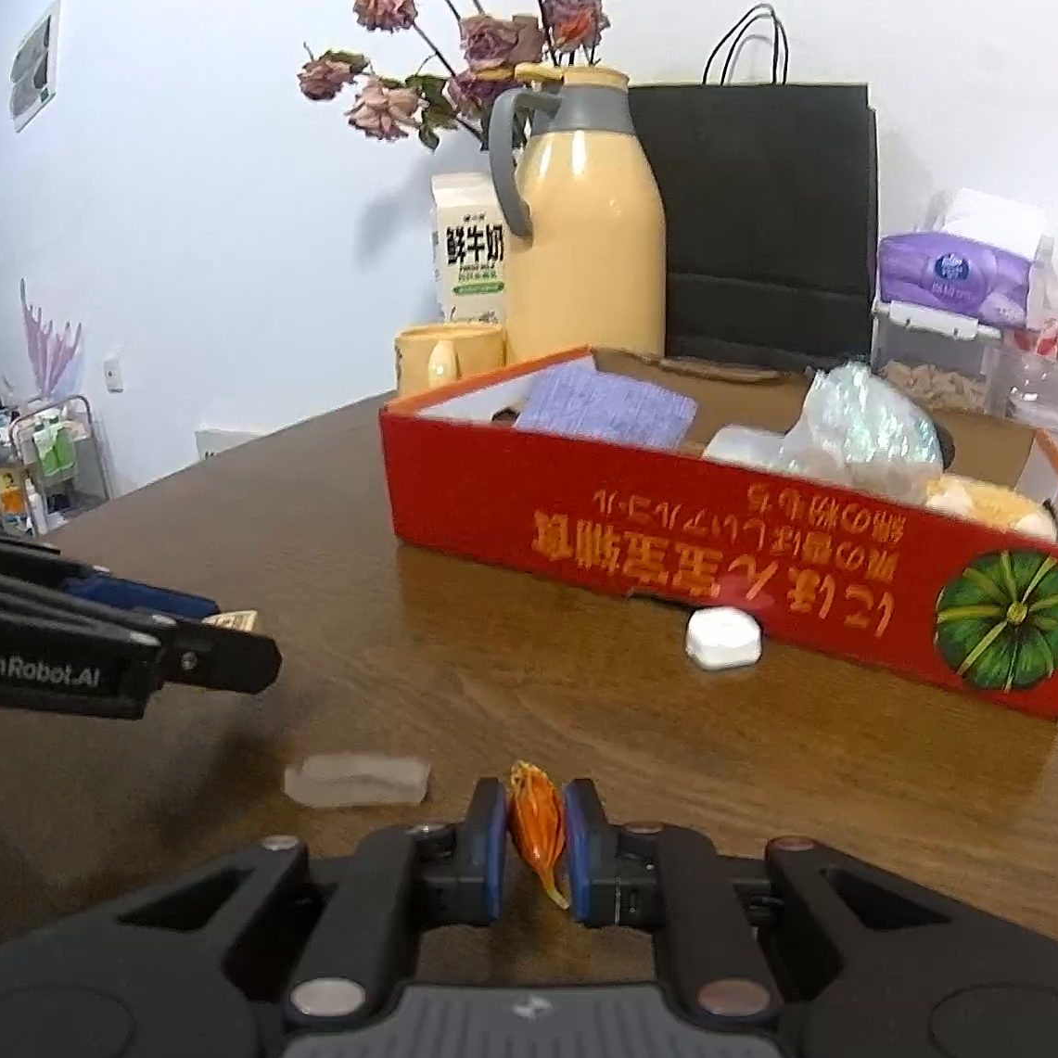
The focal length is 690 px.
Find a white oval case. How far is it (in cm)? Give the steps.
Pixel: (723, 638)
Edges: (684, 639), (763, 639)
Size in the image = 763 - 684 = 79 px
Actual size ≈ 3.1 cm
Distance = focal length × actual size / size in the image = 690 × 3.1 / 79 = 27.1 cm
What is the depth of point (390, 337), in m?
0.930
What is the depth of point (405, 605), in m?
0.298
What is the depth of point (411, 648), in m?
0.271
